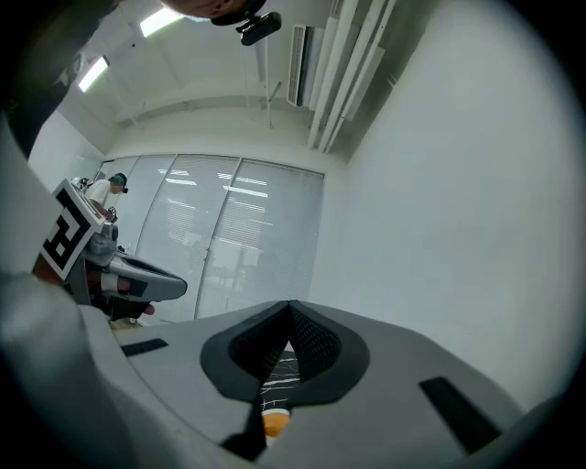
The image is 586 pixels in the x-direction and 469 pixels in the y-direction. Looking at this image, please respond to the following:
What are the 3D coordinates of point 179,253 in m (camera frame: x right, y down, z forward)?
(-1.295, 0.228, 1.311)

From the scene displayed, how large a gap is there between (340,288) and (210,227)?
4.892 ft

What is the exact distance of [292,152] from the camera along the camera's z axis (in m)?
1.736

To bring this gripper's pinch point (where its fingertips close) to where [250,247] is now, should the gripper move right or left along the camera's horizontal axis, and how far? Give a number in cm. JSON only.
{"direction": "left", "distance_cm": 43.4}

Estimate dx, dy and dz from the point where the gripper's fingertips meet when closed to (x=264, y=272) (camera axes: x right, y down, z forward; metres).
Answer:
(-0.283, 0.344, 1.250)

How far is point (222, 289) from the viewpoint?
1.274m

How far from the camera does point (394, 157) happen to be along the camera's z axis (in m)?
0.767

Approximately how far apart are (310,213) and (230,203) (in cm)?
93.6

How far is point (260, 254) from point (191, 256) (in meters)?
0.781

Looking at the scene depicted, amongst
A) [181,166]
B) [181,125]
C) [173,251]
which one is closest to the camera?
[173,251]

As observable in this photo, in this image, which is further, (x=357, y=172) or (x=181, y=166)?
(x=181, y=166)

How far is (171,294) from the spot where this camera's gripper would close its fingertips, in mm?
122

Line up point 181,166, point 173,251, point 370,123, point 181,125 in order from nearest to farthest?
point 370,123 → point 173,251 → point 181,166 → point 181,125

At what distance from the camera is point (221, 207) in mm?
1473

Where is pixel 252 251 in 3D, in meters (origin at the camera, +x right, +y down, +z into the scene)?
(-0.420, 0.188, 1.395)

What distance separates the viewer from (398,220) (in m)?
0.684

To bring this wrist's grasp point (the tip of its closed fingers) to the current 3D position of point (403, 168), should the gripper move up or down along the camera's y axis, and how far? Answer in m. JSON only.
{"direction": "up", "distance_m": 0.455}

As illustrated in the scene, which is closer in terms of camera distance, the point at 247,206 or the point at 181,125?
the point at 247,206

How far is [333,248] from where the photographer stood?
4.751 ft

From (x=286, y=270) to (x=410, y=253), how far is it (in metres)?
1.087

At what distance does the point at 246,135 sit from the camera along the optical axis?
175.8 cm

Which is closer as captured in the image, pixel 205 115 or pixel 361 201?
pixel 361 201

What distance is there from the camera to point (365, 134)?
1269 millimetres

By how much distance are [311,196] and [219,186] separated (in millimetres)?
1139

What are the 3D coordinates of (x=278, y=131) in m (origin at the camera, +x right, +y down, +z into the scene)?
(-0.212, -1.547, 1.822)

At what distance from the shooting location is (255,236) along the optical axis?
1434 millimetres

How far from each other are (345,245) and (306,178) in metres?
0.965
